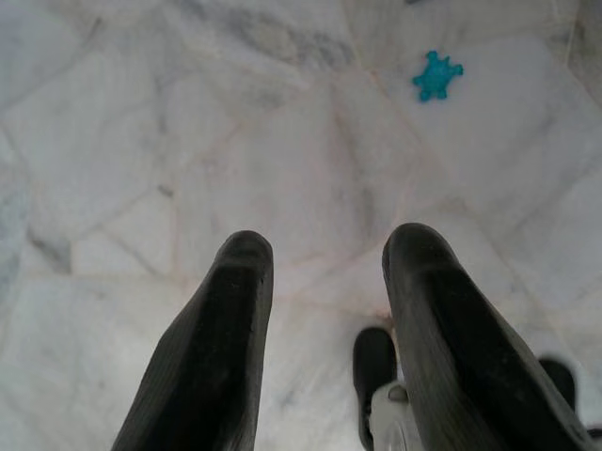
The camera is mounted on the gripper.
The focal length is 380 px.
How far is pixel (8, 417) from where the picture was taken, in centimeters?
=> 66.1 cm
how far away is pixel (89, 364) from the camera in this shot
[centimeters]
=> 66.7 cm
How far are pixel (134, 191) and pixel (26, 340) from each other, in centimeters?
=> 32.7 cm
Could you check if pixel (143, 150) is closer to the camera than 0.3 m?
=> No
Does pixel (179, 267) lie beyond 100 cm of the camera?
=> No
